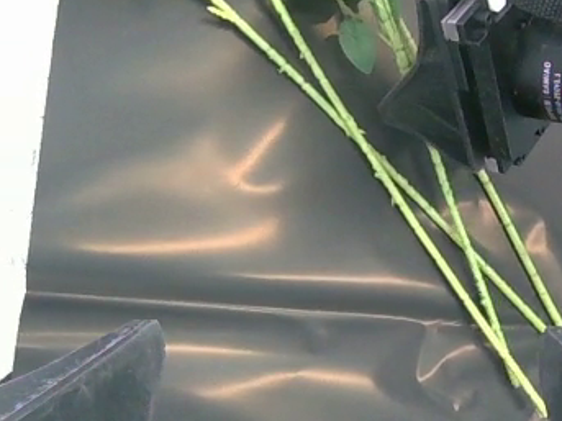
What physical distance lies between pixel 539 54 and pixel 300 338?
0.196 meters

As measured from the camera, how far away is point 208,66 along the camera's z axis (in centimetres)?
36.2

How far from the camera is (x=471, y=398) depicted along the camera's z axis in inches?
14.93

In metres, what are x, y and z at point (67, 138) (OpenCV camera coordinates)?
(-0.108, -0.036, 0.346)

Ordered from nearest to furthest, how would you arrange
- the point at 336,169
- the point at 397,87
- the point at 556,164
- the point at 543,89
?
the point at 543,89 < the point at 397,87 < the point at 336,169 < the point at 556,164

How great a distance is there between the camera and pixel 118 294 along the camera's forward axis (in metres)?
0.343

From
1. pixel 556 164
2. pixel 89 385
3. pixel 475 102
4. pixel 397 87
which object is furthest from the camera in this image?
pixel 556 164

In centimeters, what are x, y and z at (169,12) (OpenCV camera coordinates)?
(-5.8, -10.5, 36.0)

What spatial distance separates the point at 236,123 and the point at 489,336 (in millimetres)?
194

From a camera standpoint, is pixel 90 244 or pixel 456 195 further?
pixel 456 195

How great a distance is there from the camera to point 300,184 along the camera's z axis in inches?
14.48

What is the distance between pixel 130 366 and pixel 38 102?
0.247 metres

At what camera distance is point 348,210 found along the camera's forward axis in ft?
1.221

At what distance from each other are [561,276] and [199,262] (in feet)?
0.753

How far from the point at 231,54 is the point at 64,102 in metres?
0.091

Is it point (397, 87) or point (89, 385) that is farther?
point (397, 87)

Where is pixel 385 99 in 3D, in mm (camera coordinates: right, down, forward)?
(57, -60, 347)

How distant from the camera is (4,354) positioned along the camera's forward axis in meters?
0.332

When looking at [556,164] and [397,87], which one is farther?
[556,164]

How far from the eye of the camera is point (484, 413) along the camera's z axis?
1.247 feet

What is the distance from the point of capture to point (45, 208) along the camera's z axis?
341mm

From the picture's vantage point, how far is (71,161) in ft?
1.132

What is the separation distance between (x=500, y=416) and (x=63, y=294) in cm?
26.6
